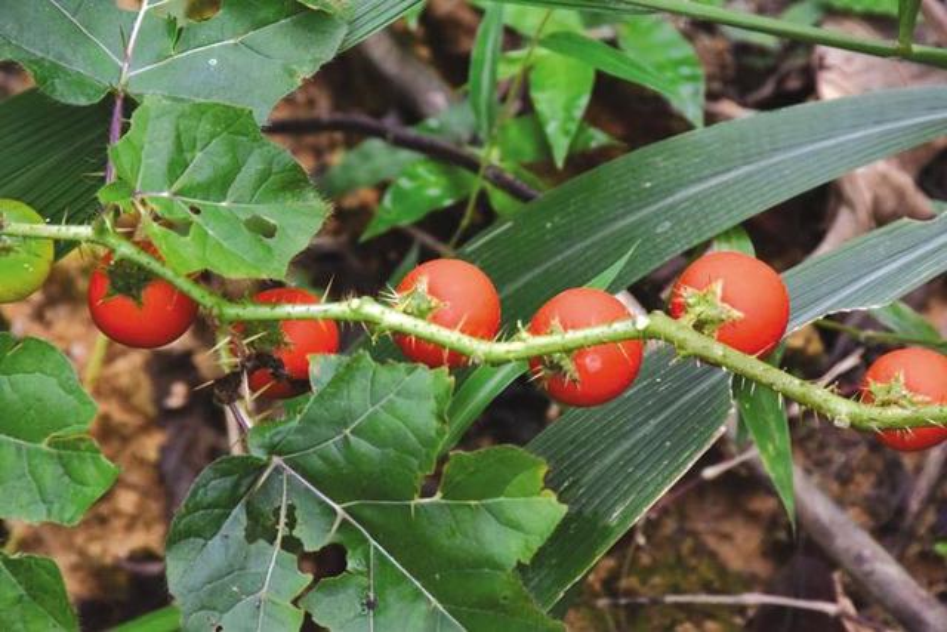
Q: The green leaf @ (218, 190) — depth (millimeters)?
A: 221
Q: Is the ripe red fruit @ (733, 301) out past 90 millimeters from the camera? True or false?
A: true
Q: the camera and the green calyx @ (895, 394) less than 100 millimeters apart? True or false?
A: false
